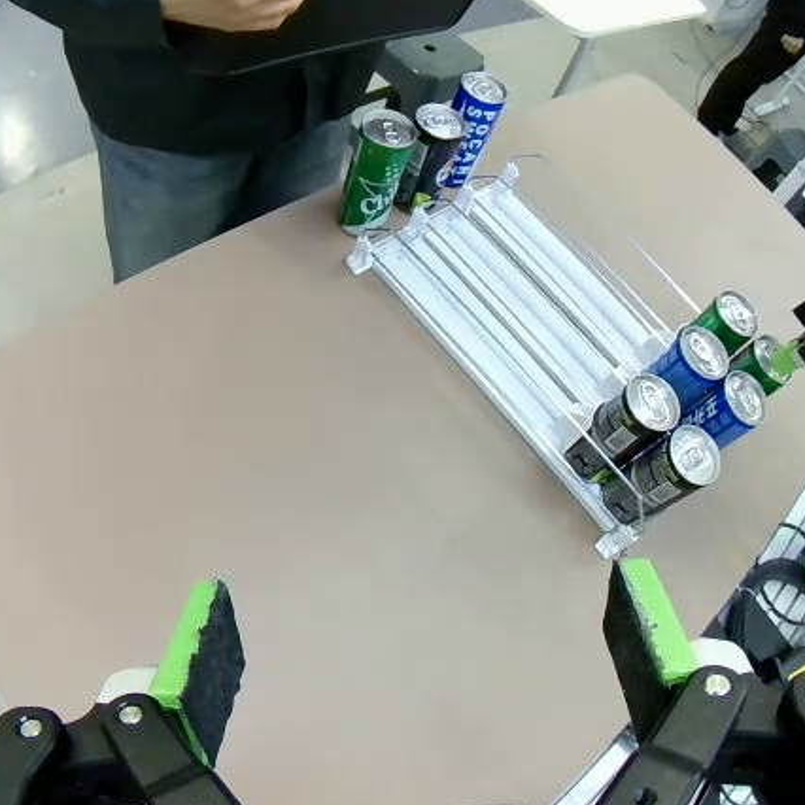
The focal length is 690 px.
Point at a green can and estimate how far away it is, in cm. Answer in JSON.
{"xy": [390, 133], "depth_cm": 59.4}
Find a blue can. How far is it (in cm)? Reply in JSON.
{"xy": [480, 95], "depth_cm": 64.4}
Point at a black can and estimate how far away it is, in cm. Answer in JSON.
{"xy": [645, 411], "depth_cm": 51.7}
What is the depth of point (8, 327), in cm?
148.4
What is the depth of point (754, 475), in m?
0.68
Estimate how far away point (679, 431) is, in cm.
51.7
